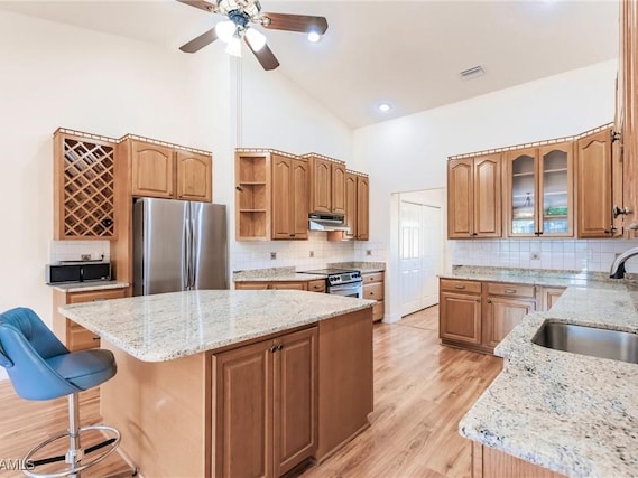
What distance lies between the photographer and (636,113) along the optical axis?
785 mm

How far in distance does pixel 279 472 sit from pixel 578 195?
373cm

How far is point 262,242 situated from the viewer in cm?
454

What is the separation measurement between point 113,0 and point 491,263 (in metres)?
5.20

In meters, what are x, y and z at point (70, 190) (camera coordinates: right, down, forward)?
(-2.64, -0.51, 3.50)

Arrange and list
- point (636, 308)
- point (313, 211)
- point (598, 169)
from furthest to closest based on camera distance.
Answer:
point (313, 211) > point (598, 169) > point (636, 308)

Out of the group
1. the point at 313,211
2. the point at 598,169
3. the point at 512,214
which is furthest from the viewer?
the point at 313,211

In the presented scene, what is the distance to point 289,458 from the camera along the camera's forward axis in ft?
5.76

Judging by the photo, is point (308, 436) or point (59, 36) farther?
point (59, 36)

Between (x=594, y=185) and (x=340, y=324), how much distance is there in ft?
10.1

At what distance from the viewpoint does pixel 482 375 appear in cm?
327

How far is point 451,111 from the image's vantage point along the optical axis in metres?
4.78

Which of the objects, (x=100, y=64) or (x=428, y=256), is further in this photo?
(x=428, y=256)

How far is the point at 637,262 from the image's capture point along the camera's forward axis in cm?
341

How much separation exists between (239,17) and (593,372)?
277 centimetres

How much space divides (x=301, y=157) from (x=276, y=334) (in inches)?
131

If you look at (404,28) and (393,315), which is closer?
(404,28)

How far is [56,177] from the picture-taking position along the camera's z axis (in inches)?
135

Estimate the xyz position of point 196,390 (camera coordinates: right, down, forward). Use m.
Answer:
(-0.53, 0.65, 1.43)

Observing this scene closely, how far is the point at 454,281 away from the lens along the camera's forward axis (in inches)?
161

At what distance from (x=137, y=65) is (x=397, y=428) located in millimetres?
4831

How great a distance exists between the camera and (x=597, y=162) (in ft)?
10.8

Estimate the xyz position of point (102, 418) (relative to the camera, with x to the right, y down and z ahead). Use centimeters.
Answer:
(-150, 124, 229)
